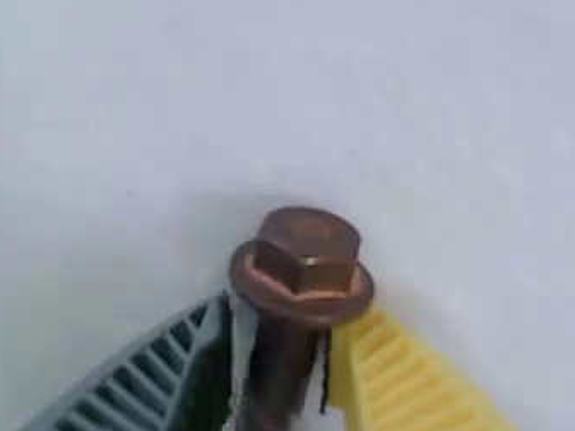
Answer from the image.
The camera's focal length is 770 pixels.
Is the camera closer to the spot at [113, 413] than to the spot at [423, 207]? Yes
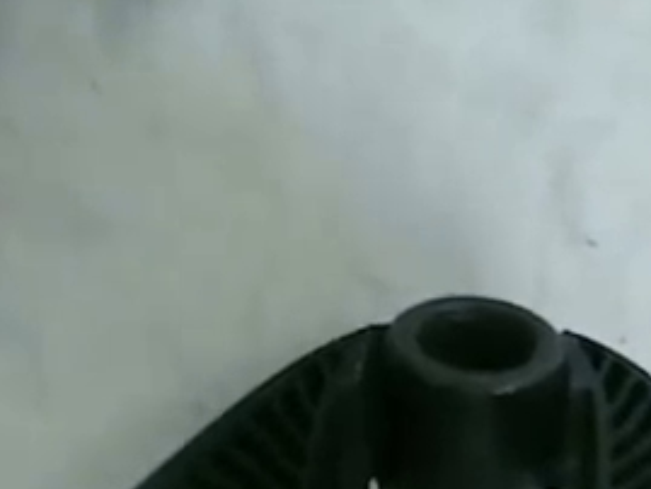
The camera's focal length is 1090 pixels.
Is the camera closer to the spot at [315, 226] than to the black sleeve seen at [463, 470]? No
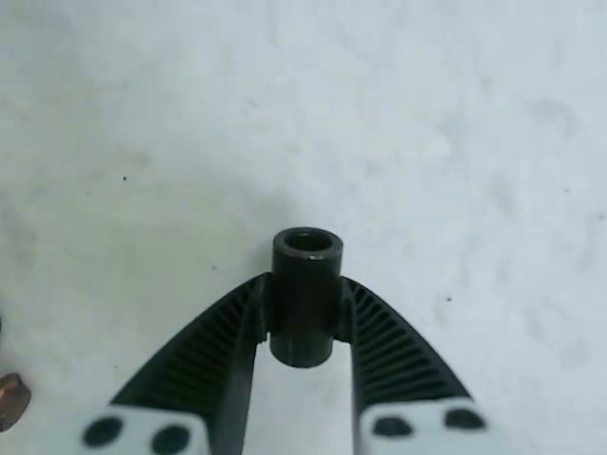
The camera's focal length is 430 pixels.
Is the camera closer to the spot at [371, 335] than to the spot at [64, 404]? Yes
